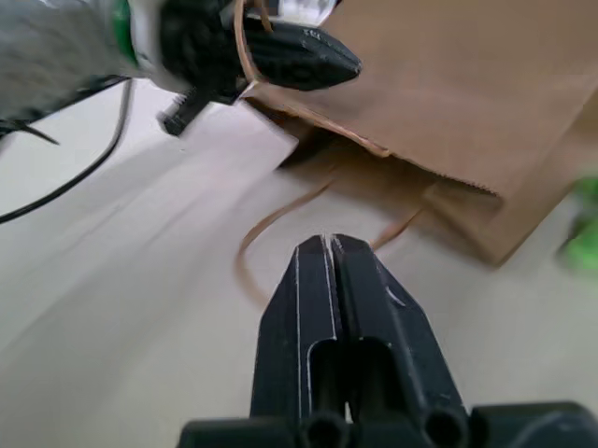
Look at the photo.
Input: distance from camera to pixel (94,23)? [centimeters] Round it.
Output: 20
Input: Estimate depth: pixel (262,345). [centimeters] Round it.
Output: 6
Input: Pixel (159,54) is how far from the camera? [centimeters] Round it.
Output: 20
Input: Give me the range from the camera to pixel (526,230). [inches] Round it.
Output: 8
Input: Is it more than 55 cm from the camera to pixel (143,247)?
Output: No.
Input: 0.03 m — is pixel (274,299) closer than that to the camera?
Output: No.
